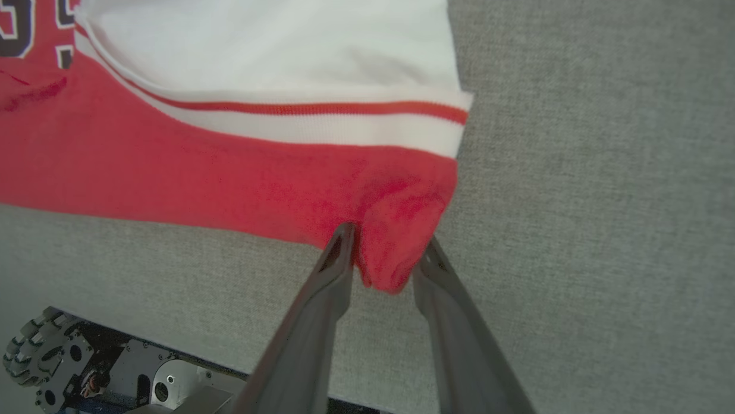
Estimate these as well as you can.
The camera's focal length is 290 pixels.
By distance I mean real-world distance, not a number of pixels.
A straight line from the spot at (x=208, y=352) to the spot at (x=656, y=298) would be 18.6 centimetres long.
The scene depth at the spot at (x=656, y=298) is 10.2 centimetres.
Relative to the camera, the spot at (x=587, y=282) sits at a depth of 10.5 centimetres.
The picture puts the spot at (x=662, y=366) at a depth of 10.3 centimetres.
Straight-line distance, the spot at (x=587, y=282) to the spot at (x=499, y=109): 7.1 centimetres.
